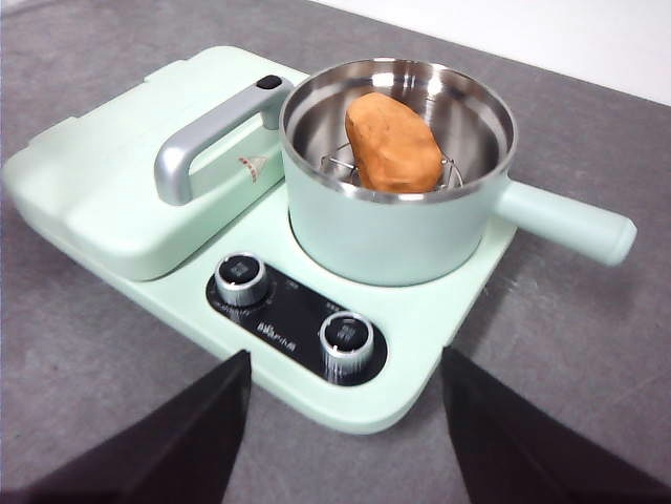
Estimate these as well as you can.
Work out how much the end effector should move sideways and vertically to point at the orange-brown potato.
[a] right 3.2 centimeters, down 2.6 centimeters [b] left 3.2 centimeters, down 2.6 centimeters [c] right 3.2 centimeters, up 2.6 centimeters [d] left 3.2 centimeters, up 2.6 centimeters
c
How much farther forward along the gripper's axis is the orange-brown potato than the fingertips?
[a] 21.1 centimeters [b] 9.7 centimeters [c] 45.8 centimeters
a
